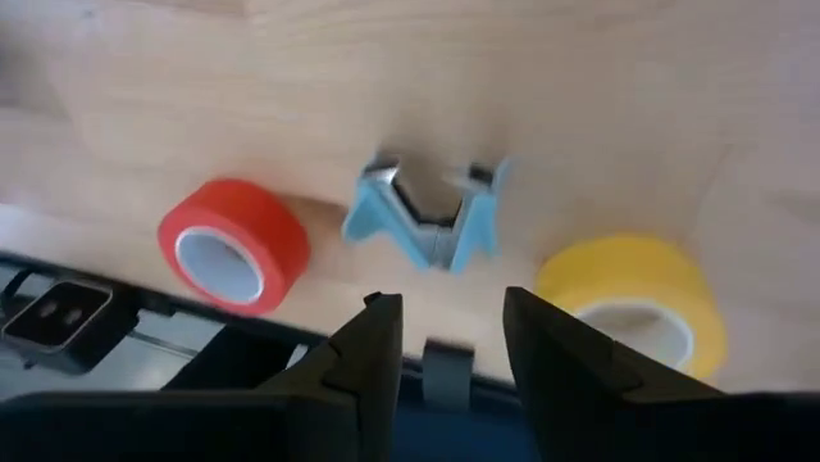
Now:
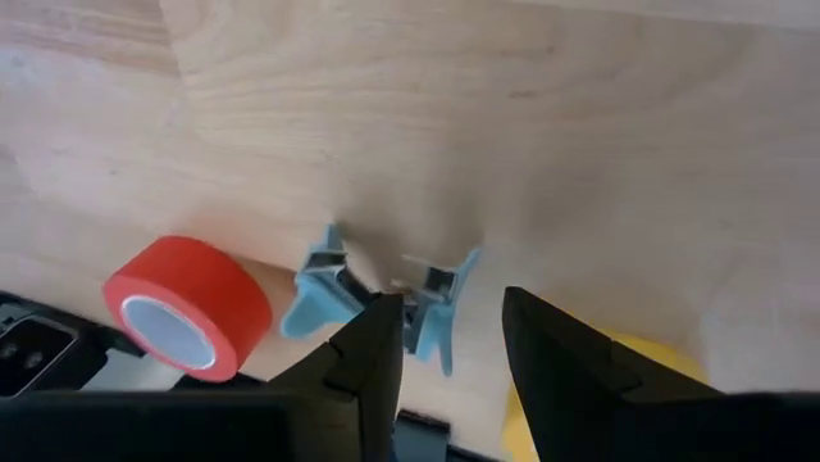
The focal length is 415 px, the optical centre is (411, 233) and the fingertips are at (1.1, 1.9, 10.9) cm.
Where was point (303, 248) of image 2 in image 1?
[348, 178]
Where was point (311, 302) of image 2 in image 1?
[368, 206]
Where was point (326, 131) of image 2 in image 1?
[380, 60]
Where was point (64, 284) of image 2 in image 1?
[105, 245]
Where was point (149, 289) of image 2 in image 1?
[206, 219]
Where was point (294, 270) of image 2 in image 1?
[338, 201]
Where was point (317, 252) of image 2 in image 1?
[370, 165]
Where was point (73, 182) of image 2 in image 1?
[128, 134]
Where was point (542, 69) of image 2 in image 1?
out of view
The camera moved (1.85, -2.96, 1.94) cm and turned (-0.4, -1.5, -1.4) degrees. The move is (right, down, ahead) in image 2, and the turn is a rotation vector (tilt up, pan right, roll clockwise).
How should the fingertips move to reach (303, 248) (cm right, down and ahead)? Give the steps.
Match in image 1: (348, 178)
Lens distortion: small
With the camera's turn undone = (348, 178) rotated by (0.4, 1.5, 1.4) degrees = (360, 174)
Shift in y = 174 - 248 = -74 px
Pixels from centre = 174 - 233 = -59 px
Depth = (focal length * move down - pixels from centre * move ahead) / shift = (415 * (-2.96) - (-59) * 1.94) / (-74) = (-1228.4 - (-114.46)) / (-74) = -1113.94 / (-74) = 15.1 cm
Right of the camera = (x - centre x) * depth / focal length = (303 - 411) * 15.1 / 415 = -3.9 cm
Down from the camera = (y - centre y) * depth / focal length = (248 - 233) * 15.1 / 415 = 0.5 cm
Offset = (right, down, depth) - fingertips = (-3.9, 0.5, 15.1) - (1.1, 1.9, 10.9) = (-5.0, -1.4, 4.2) cm
Would closing now pinch that exact spot? no
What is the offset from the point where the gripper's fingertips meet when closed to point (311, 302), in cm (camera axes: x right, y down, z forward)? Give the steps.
Match in image 1: (368, 206)
Lens distortion: small
With the camera's turn undone = (368, 206) rotated by (0.4, 1.5, 1.4) degrees = (380, 202)
Shift in y = 202 - 302 = -100 px
Pixels from centre = 202 - 233 = -31 px
Depth = (focal length * move down - pixels from centre * move ahead) / shift = (415 * (-2.96) - (-31) * 1.94) / (-100) = (-1228.4 - (-60.14)) / (-100) = -1168.26 / (-100) = 11.7 cm
Right of the camera = (x - centre x) * depth / focal length = (311 - 411) * 11.7 / 415 = -2.8 cm
Down from the camera = (y - centre y) * depth / focal length = (302 - 233) * 11.7 / 415 = 1.9 cm
Offset = (right, down, depth) - fingertips = (-2.8, 1.9, 11.7) - (1.1, 1.9, 10.9) = (-3.9, 0.0, 0.8) cm
Would closing now pinch that exact spot? maybe
